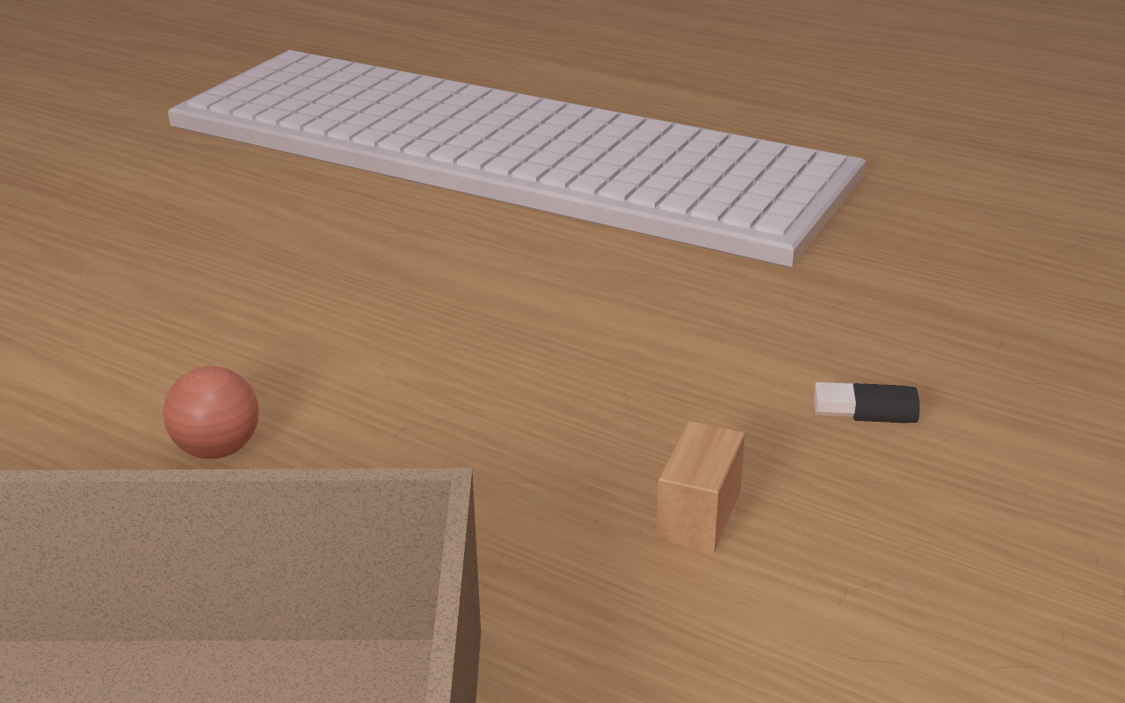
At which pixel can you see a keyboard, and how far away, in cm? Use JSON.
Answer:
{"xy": [535, 153], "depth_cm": 81.7}

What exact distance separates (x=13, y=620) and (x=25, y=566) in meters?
0.027

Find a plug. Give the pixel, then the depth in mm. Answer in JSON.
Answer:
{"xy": [867, 402], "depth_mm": 594}

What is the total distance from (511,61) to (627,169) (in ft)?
0.797

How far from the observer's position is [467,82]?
962 mm

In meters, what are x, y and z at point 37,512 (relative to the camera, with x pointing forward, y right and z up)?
(0.452, -0.177, -0.054)

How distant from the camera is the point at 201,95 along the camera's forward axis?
898 millimetres

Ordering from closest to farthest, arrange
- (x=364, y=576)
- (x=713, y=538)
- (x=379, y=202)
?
(x=364, y=576), (x=713, y=538), (x=379, y=202)

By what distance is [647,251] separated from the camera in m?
0.740

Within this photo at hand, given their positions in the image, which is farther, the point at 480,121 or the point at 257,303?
the point at 480,121

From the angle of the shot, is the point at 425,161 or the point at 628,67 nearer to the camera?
the point at 425,161

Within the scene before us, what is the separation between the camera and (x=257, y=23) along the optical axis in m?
1.076

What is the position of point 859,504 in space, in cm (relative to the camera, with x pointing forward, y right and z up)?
(55.1, 12.2, -6.3)

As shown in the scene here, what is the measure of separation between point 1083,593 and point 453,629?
0.845ft

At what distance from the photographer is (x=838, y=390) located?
23.76 inches

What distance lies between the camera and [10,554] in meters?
0.462

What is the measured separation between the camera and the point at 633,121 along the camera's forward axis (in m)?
0.854

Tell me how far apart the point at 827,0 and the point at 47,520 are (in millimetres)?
846

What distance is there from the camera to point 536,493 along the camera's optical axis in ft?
1.834
